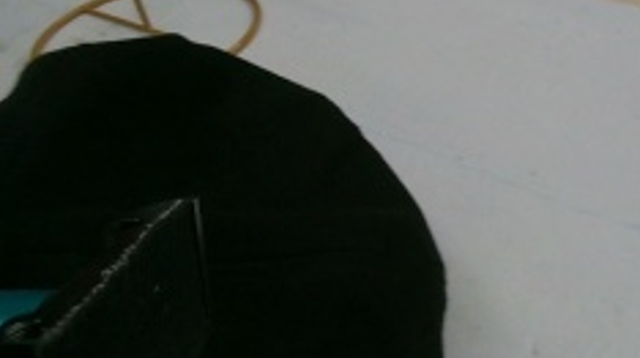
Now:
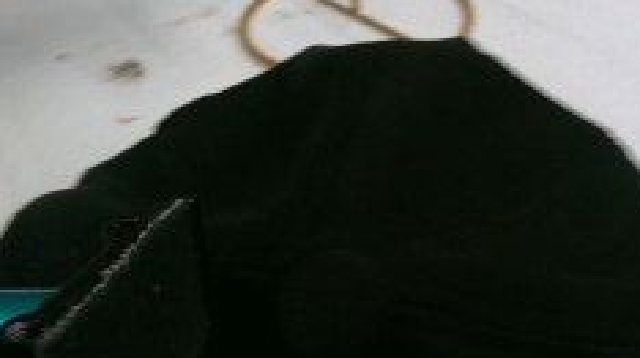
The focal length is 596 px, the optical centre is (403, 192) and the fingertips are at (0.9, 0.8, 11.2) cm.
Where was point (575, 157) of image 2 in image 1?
[289, 119]
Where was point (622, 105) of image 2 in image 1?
[398, 76]
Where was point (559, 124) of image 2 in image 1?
[274, 93]
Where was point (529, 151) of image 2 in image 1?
[241, 125]
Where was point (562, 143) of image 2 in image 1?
[275, 110]
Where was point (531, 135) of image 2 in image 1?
[245, 110]
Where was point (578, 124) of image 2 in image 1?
[294, 91]
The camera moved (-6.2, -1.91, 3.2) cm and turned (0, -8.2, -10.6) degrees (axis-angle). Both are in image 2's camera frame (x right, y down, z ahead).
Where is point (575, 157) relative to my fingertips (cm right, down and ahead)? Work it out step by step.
In image 1: (289, 119)
Lens distortion: small
Without the rotation = (289, 119) rotated by (0, 8.2, 10.6) degrees = (390, 108)
Parallax in x = 390 - 575 = -185 px
Pixels from centre = 390 - 403 = -13 px
Depth = (focal length * move right - pixels from centre * move ahead) / parallax = (596 * (-6.2) - (-13) * 3.2) / (-185) = (-3695.2 - (-41.6)) / (-185) = -3653.6 / (-185) = 19.7 cm
Right of the camera = (x - centre x) * depth / focal length = (575 - 403) * 19.7 / 596 = 5.7 cm
Down from the camera = (y - centre y) * depth / focal length = (157 - 192) * 19.7 / 596 = -1.2 cm
Offset = (right, down, depth) - fingertips = (5.7, -1.2, 19.7) - (0.9, 0.8, 11.2) = (4.8, -2.0, 8.5) cm
Between the fingers? no
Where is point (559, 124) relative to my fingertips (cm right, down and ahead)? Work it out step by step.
In image 1: (274, 93)
Lens distortion: small
Without the rotation = (274, 93) rotated by (0, 8.2, 10.6) degrees = (381, 81)
Parallax in x = 381 - 559 = -178 px
Pixels from centre = 381 - 403 = -22 px
Depth = (focal length * move right - pixels from centre * move ahead) / parallax = (596 * (-6.2) - (-22) * 3.2) / (-178) = (-3695.2 - (-70.4)) / (-178) = -3624.8 / (-178) = 20.4 cm
Right of the camera = (x - centre x) * depth / focal length = (559 - 403) * 20.4 / 596 = 5.3 cm
Down from the camera = (y - centre y) * depth / focal length = (124 - 192) * 20.4 / 596 = -2.3 cm
Offset = (right, down, depth) - fingertips = (5.3, -2.3, 20.4) - (0.9, 0.8, 11.2) = (4.4, -3.1, 9.2) cm
Between the fingers? no
